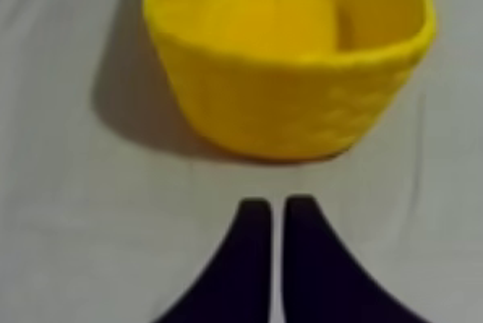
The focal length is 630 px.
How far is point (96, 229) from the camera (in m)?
0.397
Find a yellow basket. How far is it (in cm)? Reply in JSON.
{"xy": [287, 4], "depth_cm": 57.4}
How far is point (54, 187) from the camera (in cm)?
41.6
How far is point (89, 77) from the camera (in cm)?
49.7
